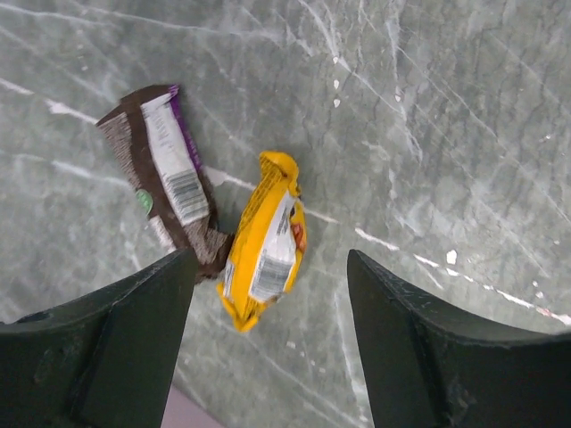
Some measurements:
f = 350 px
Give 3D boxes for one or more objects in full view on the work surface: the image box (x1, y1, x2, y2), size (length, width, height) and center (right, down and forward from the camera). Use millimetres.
1. yellow candy bar: [217, 152, 307, 333]; [116, 45, 39]; [-11, 22, 221] mm

